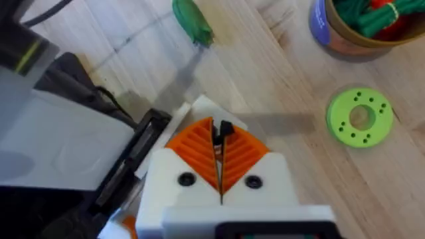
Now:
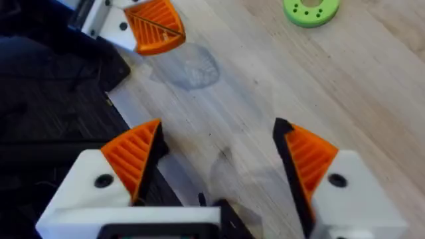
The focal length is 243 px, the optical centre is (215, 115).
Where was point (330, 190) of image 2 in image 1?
on the gripper
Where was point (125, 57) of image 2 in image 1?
hidden
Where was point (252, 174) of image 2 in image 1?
out of view
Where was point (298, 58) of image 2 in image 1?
[332, 177]
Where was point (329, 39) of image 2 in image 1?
[368, 163]
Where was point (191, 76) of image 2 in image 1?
hidden
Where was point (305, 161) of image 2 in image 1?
on the gripper
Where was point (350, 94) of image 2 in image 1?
[379, 227]
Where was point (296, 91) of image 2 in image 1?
hidden
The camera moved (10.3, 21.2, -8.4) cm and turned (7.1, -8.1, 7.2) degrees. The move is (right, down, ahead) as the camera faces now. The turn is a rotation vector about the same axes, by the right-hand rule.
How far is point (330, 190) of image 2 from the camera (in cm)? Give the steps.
In image 1: it moves with the camera, so can't triangulate
Estimated depth ~ 11.7 cm
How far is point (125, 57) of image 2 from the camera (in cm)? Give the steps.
In image 1: hidden, so can't triangulate
Estimated depth ~ 49.1 cm
